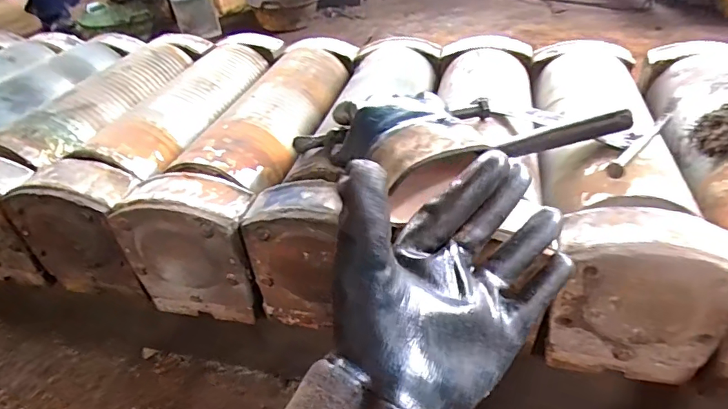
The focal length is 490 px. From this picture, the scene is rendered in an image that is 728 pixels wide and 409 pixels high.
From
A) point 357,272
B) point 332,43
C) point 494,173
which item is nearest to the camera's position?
point 357,272

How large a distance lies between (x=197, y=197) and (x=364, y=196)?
343 millimetres

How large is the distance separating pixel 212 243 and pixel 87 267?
210 mm

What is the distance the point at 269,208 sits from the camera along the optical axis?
1.735 ft

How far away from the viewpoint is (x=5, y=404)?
853 mm

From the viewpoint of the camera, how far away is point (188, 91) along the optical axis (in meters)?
0.82

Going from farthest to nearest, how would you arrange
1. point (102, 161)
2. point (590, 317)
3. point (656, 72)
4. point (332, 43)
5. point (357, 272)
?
1. point (332, 43)
2. point (656, 72)
3. point (102, 161)
4. point (590, 317)
5. point (357, 272)

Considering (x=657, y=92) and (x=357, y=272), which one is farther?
(x=657, y=92)

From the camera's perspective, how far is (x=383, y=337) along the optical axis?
273 millimetres

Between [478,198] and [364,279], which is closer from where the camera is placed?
[364,279]

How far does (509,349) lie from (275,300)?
0.35 meters

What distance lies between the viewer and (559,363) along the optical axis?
55.4 centimetres

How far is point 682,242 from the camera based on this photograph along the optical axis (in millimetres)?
451

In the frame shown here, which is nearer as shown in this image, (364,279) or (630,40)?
(364,279)

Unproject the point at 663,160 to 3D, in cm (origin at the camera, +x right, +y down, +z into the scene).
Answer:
(34.8, -5.1, 57.1)

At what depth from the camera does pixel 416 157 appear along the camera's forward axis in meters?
0.44

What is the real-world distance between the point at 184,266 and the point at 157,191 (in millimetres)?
91

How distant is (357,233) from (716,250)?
0.37 meters

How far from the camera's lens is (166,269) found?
0.58 metres

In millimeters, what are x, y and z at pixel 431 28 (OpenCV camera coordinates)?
(361, -945, 2629)

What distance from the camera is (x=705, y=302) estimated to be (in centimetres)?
44.5

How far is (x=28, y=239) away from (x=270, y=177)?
1.051 feet

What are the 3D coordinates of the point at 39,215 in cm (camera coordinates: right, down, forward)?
(-39.2, 1.4, 59.4)
